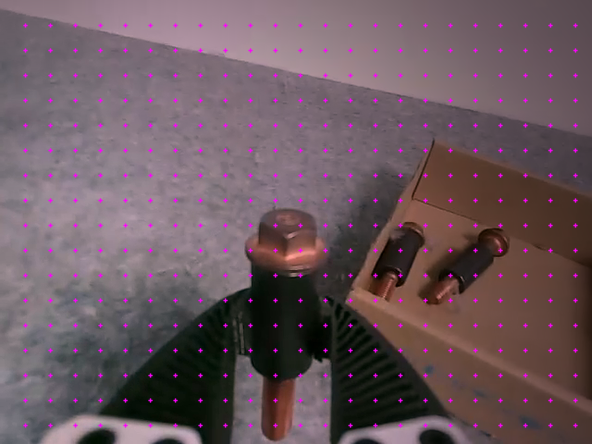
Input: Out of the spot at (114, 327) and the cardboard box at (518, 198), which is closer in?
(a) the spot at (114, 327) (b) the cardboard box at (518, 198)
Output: (a)
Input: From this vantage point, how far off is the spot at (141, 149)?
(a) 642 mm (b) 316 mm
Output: (b)
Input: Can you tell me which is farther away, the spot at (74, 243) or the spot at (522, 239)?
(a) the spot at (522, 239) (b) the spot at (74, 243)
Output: (a)
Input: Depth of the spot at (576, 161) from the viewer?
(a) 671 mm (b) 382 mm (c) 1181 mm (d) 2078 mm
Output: (b)
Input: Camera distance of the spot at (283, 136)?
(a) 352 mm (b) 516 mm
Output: (a)
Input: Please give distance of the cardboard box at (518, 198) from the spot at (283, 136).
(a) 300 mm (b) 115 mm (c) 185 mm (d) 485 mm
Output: (c)
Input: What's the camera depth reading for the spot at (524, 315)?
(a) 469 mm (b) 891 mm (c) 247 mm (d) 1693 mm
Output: (c)
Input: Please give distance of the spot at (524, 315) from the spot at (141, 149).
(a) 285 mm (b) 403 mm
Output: (a)
